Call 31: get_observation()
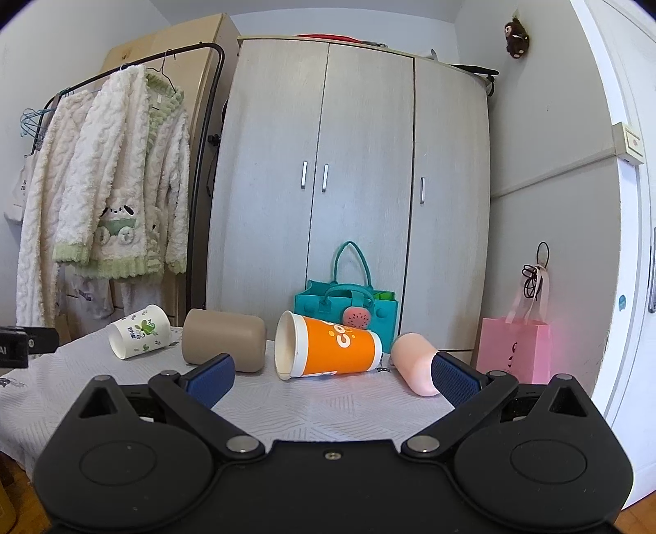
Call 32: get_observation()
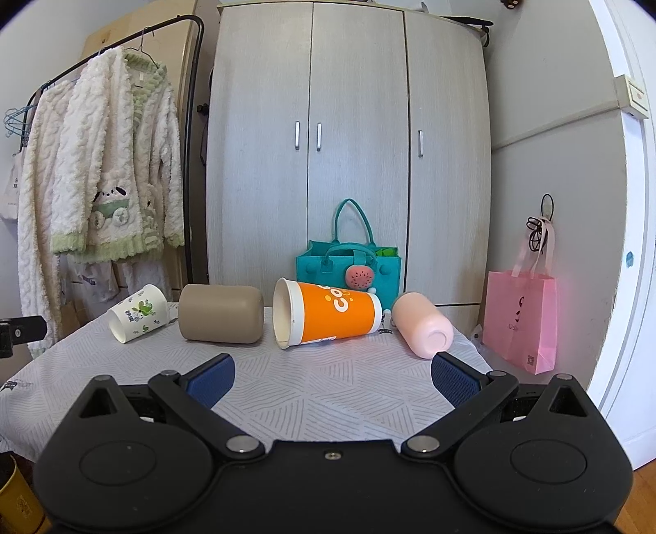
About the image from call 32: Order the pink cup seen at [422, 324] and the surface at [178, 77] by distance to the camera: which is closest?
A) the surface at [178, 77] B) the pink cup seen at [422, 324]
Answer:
B) the pink cup seen at [422, 324]
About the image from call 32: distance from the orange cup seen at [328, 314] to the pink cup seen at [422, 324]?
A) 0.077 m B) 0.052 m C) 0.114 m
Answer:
C) 0.114 m
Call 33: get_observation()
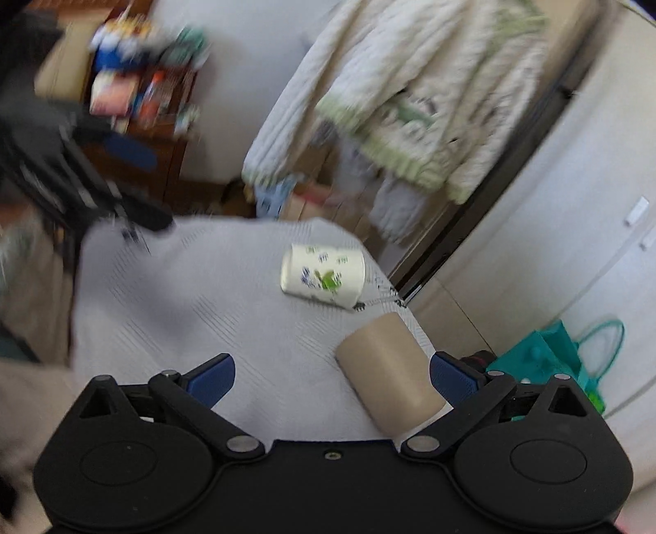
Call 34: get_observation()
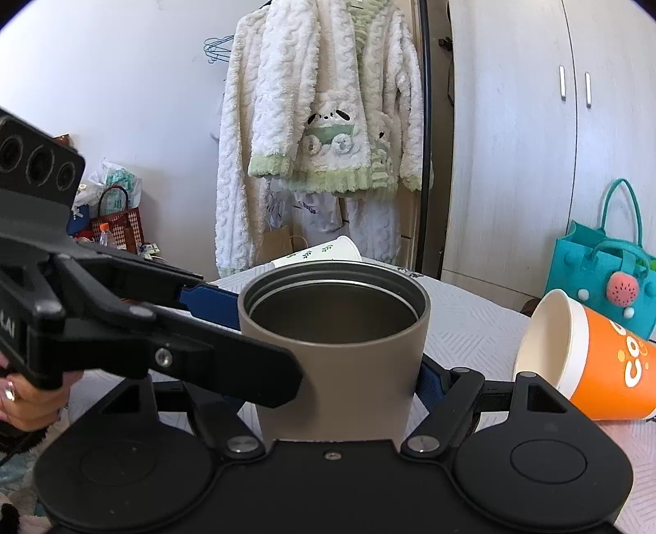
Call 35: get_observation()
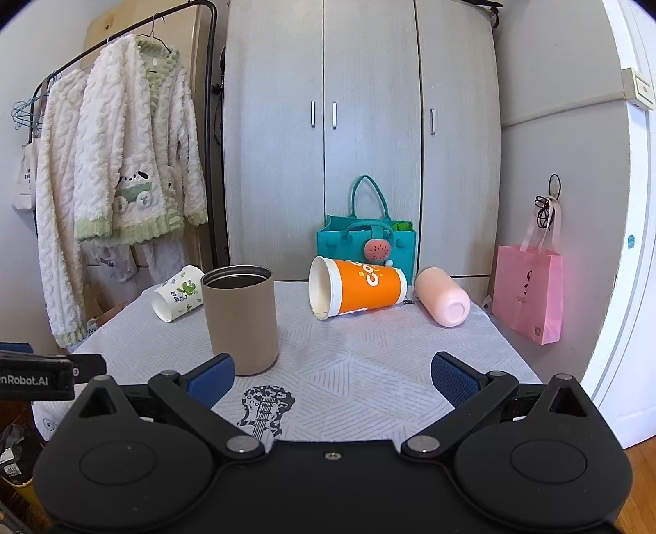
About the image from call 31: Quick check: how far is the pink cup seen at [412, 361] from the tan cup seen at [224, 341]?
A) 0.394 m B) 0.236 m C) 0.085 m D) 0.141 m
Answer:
B) 0.236 m
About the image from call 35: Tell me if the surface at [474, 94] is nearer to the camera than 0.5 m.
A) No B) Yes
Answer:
A) No
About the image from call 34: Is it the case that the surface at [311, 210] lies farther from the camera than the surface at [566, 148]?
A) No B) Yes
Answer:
B) Yes
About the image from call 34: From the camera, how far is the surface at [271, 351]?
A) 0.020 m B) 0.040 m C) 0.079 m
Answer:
C) 0.079 m
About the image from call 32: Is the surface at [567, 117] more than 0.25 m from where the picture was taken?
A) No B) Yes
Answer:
B) Yes
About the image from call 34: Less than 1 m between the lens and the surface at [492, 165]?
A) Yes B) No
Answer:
A) Yes
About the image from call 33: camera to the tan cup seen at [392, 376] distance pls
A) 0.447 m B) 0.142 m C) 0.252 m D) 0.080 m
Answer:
C) 0.252 m
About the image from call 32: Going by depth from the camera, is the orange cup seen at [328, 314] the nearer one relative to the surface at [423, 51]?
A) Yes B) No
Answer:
A) Yes
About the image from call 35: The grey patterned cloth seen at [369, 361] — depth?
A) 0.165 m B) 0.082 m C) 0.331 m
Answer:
C) 0.331 m
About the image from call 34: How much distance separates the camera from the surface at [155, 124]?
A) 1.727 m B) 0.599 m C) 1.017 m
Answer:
C) 1.017 m
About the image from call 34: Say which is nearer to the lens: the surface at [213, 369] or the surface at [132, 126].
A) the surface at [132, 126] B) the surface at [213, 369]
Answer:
B) the surface at [213, 369]
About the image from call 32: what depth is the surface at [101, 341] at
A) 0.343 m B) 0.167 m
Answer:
A) 0.343 m
